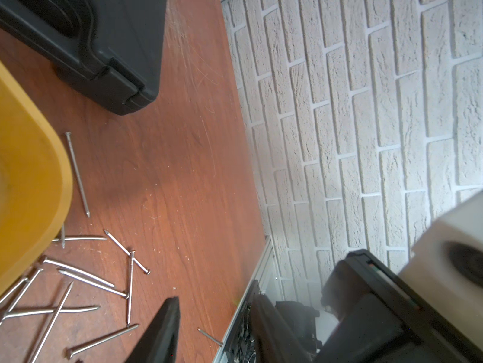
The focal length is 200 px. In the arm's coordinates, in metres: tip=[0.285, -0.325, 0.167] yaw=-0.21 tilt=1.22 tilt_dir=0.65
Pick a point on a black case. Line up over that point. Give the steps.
Black case: at (100, 39)
Spot straight below the gripper: (57, 285)
Gap right in the image ≈ -0.038 m (as if seen from straight overhead; perspective puts the point's pixel right of the landing spot)
Gap up in the image ≈ 0.168 m
Image right, in the arm's axes = (cos(yaw), sin(yaw)) = (cos(-0.21), sin(-0.21)) = (0.978, -0.208)
Image up, in the arm's axes = (-sin(yaw), cos(yaw)) = (0.208, 0.978)
Move = gap right × image right + gap up × image up = -0.038 × (0.978, -0.208) + 0.168 × (0.208, 0.978) = (-0.002, 0.172) m
Target = tip + move = (0.285, -0.325) + (-0.002, 0.172) = (0.283, -0.153) m
Distance to move = √((-0.002)² + 0.172²) = 0.172 m
Lined up before moving (within 0.02 m)? 0.172 ≥ 0.02, so no
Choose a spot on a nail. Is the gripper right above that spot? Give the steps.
Nail: at (68, 134)
Spot straight below the gripper: (57, 285)
Gap right in the image ≈ -0.020 m (as if seen from straight overhead; perspective puts the point's pixel right of the landing spot)
Gap up in the image ≈ 0.121 m
Image right, in the arm's axes = (cos(yaw), sin(yaw)) = (cos(-0.21), sin(-0.21)) = (0.978, -0.208)
Image up, in the arm's axes = (-sin(yaw), cos(yaw)) = (0.208, 0.978)
Move = gap right × image right + gap up × image up = -0.020 × (0.978, -0.208) + 0.121 × (0.208, 0.978) = (0.006, 0.122) m
Target = tip + move = (0.285, -0.325) + (0.006, 0.122) = (0.291, -0.203) m
Distance to move = √(0.006² + 0.122²) = 0.122 m
Lined up (within 0.02 m)? 0.122 ≥ 0.02, so no
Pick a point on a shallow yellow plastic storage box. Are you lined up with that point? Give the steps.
Shallow yellow plastic storage box: at (1, 171)
Spot straight below the gripper: (57, 285)
Gap right in the image ≈ -0.055 m
Gap up in the image ≈ 0.071 m
Image right, in the arm's axes = (cos(yaw), sin(yaw)) = (cos(-0.21), sin(-0.21)) = (0.978, -0.208)
Image up, in the arm's axes = (-sin(yaw), cos(yaw)) = (0.208, 0.978)
Move = gap right × image right + gap up × image up = -0.055 × (0.978, -0.208) + 0.071 × (0.208, 0.978) = (-0.039, 0.081) m
Target = tip + move = (0.285, -0.325) + (-0.039, 0.081) = (0.246, -0.244) m
Distance to move = √((-0.039)² + 0.081²) = 0.090 m
Lined up (within 0.02 m)? 0.090 ≥ 0.02, so no
